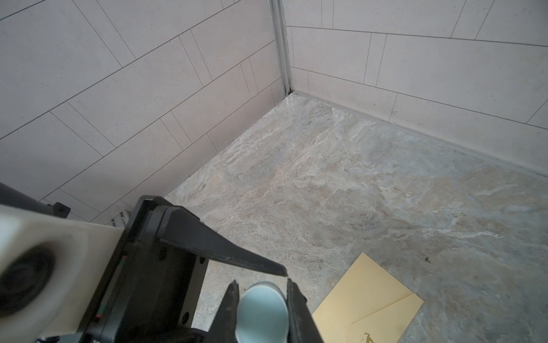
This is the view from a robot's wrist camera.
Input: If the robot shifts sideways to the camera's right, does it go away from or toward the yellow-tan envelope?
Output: toward
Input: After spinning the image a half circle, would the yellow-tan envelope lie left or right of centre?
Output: left
